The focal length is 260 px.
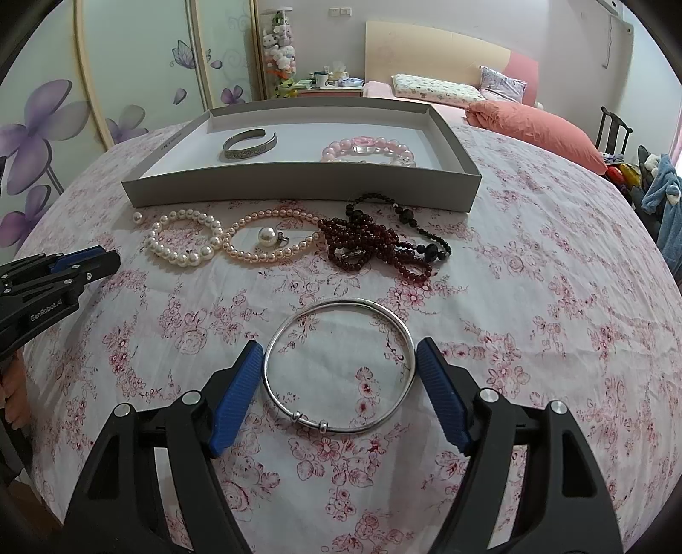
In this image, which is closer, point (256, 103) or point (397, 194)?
point (397, 194)

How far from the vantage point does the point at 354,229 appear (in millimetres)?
164

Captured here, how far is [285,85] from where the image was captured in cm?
164.0

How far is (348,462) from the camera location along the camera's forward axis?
0.091 m

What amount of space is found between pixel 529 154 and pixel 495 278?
0.301m

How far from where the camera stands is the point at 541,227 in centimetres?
18.3

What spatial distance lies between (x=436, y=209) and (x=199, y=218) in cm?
18.4

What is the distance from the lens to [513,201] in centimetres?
20.4

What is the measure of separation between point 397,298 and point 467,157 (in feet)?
0.460

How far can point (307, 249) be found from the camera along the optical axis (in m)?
0.165

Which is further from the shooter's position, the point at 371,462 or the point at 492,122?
the point at 492,122

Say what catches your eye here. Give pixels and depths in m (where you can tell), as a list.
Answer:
- floral cloth [532, 298]: 0.138 m
- black bead strand [408, 222]
- thin silver bangle [338, 366]

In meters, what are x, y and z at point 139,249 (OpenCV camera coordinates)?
(-0.167, -0.023, 0.171)

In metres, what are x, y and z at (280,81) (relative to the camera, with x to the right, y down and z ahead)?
(-0.476, -1.550, 1.629)

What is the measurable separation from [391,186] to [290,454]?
0.569ft

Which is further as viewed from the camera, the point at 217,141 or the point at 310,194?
the point at 217,141

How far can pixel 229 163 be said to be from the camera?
0.244 meters

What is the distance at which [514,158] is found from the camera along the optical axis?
0.272m
